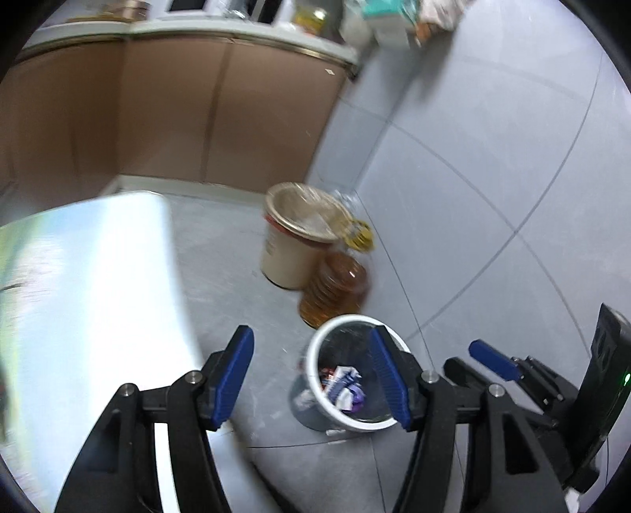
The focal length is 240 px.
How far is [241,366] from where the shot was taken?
9.3cm

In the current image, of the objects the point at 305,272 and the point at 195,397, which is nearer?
the point at 195,397

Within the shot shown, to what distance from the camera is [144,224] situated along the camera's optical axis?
0.761 ft

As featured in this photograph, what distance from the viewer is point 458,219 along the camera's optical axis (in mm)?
426

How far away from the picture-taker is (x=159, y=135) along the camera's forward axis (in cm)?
74.4

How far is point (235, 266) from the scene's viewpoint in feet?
2.72

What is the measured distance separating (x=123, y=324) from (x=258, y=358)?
523mm

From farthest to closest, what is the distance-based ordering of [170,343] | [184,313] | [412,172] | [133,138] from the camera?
[133,138], [412,172], [184,313], [170,343]

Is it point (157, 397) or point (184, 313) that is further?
point (184, 313)

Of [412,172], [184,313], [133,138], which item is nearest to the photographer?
[184,313]

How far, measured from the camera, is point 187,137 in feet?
2.58

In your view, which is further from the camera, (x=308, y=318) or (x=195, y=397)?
(x=308, y=318)

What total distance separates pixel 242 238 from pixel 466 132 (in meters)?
0.84

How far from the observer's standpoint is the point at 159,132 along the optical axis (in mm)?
734

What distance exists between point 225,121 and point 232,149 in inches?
5.07

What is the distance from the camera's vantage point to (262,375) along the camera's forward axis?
1.983 ft

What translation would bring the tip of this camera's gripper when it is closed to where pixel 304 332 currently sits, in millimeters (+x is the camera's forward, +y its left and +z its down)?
(613, 22, 175)

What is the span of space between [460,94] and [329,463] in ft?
3.23

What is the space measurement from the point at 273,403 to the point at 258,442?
0.397ft

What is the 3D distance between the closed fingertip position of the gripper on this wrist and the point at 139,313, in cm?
15.4

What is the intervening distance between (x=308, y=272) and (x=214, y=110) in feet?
2.32

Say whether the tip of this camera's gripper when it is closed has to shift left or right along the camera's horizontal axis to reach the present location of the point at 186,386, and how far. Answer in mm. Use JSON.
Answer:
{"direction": "left", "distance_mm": 42}

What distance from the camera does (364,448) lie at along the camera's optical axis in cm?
52.7

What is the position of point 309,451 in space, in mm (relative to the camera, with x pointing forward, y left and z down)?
(489, 5, 476)

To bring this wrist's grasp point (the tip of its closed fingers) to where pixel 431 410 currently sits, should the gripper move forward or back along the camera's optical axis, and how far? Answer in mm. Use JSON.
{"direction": "back", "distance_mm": 73}

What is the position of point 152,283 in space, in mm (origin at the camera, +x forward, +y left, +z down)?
(192, 150, 17)

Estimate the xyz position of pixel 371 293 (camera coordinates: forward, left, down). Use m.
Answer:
(0.703, -0.177, 0.080)
